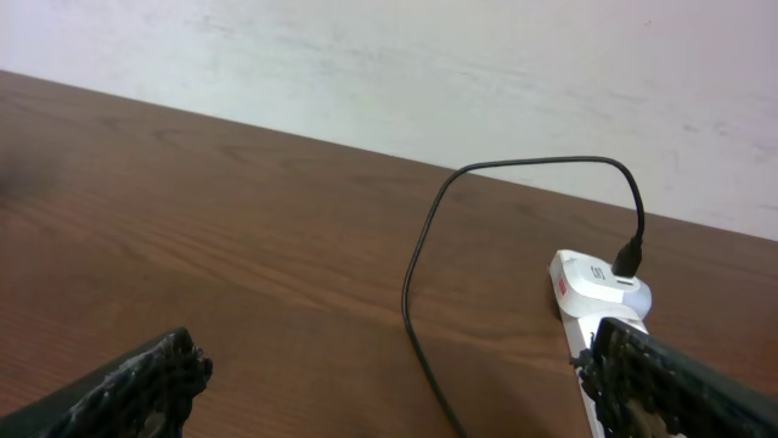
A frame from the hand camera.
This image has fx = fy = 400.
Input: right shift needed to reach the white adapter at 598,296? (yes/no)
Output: Yes.
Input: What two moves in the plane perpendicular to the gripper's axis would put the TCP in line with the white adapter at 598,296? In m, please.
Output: You'd move 0.172 m to the right and 0.120 m down.
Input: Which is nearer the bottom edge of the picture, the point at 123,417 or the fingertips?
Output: The point at 123,417 is nearer the bottom of the picture than the fingertips.
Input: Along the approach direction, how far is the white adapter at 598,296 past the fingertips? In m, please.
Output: 0.193 m more.
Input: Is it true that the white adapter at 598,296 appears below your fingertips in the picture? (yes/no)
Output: No.
